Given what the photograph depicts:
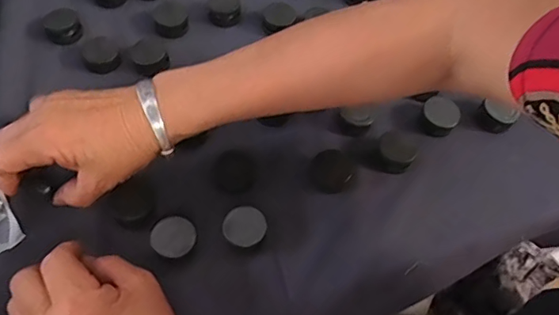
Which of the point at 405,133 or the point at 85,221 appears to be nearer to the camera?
the point at 85,221

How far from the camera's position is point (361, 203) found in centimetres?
40.1

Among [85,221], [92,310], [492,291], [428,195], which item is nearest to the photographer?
[92,310]

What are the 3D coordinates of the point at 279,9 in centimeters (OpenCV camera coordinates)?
(0.0, -14.9, 49.6)

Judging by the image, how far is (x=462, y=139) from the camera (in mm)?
433

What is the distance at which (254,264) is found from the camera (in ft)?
1.213

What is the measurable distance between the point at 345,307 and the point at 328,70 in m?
0.174

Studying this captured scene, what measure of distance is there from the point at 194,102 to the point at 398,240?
7.55 inches

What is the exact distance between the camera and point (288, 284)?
1.203 feet

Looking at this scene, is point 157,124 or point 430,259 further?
point 430,259

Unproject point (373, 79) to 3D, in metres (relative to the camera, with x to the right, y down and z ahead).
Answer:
(0.060, -0.050, 0.317)

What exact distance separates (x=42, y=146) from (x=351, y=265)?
9.16 inches

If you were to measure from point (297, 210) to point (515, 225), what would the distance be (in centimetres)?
17.8

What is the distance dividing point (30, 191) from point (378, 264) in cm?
27.0

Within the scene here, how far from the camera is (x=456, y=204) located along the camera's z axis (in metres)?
0.409

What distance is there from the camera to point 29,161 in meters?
0.319

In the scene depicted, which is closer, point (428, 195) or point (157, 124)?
point (157, 124)

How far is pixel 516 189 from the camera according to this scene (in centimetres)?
40.9

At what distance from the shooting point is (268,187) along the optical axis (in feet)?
1.313

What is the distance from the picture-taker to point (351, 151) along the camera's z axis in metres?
0.427

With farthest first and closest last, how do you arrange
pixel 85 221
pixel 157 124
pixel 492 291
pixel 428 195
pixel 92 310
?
pixel 492 291
pixel 428 195
pixel 85 221
pixel 157 124
pixel 92 310

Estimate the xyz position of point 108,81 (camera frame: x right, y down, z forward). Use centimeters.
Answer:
(-15.7, -7.0, 45.4)

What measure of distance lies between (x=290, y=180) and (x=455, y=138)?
153 mm
